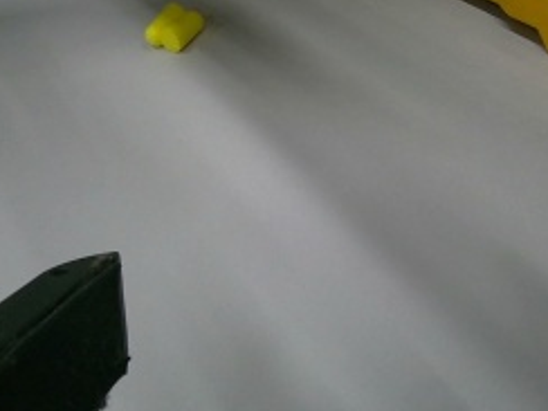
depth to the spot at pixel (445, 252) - 15.3 centimetres
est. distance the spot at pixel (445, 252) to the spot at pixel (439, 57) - 10.2 centimetres
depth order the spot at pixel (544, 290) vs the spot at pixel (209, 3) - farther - the spot at pixel (209, 3)
